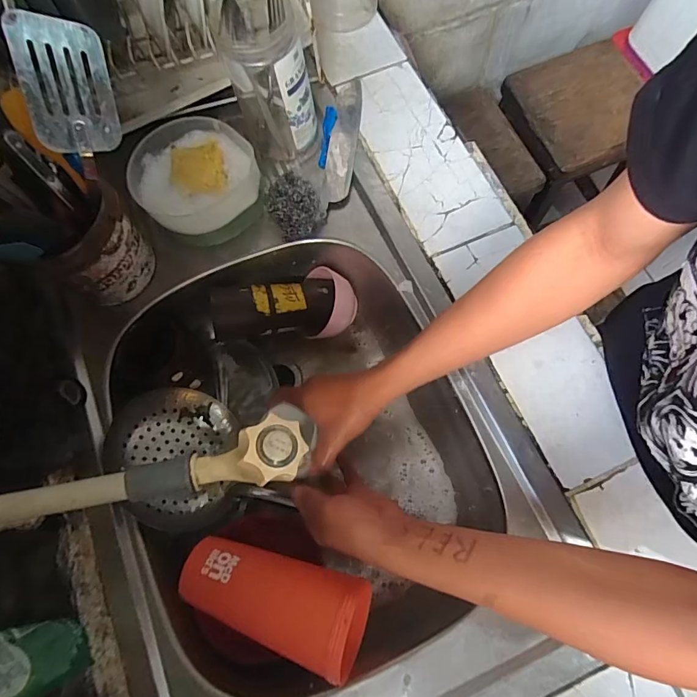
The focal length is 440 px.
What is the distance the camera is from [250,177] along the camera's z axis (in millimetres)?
537

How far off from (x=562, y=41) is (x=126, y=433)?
1.348m

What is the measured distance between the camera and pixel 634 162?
0.905ft

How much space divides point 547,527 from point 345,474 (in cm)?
21.1

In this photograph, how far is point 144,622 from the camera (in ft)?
1.436

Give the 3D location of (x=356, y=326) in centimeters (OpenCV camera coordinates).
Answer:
(1.1, -3.2, 63.8)

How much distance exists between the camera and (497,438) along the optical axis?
0.469 m

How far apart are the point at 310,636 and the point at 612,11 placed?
1488 mm

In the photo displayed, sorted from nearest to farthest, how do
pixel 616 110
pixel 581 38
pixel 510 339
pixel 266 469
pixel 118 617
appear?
pixel 266 469 → pixel 510 339 → pixel 118 617 → pixel 616 110 → pixel 581 38

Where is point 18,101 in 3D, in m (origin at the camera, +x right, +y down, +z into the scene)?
(-0.306, -0.229, 0.406)

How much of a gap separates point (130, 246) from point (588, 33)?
129.8cm

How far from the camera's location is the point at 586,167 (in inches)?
38.95

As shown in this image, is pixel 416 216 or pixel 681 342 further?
pixel 416 216

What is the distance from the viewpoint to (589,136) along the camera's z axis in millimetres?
987

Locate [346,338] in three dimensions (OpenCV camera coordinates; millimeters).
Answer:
(-3, -15, 633)

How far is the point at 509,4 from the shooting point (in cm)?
95.6

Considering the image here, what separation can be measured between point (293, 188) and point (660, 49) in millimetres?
932

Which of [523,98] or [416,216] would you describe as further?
[523,98]

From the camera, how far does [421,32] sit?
0.957 metres

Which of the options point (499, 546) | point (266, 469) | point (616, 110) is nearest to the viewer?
point (266, 469)

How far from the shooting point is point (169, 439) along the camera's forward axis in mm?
538

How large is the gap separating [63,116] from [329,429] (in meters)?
0.381

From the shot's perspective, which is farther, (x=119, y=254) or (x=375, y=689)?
(x=119, y=254)
